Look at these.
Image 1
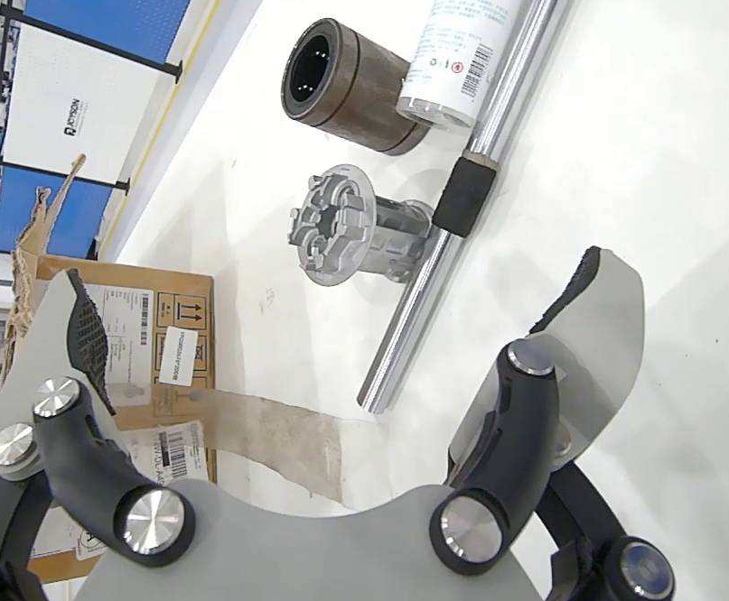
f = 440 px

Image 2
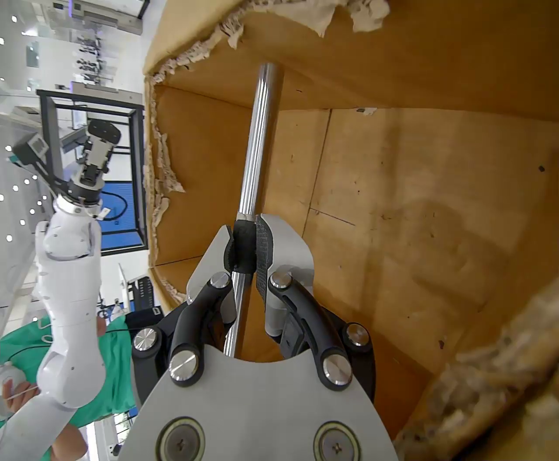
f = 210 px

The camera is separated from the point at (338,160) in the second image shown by 0.2 m.
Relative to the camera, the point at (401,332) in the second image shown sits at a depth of 0.2 m.
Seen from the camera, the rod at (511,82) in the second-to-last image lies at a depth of 0.2 m.
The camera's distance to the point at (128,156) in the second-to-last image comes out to 3.5 m.
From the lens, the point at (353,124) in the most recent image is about 0.2 m away.
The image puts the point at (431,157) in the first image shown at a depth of 0.2 m.
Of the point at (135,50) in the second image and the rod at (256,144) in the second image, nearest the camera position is the rod at (256,144) in the second image.
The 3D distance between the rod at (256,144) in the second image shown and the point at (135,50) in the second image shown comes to 5.2 m.
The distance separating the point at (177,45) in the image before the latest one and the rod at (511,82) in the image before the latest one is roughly 3.4 m.
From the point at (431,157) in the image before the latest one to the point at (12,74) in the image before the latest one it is 3.7 m.
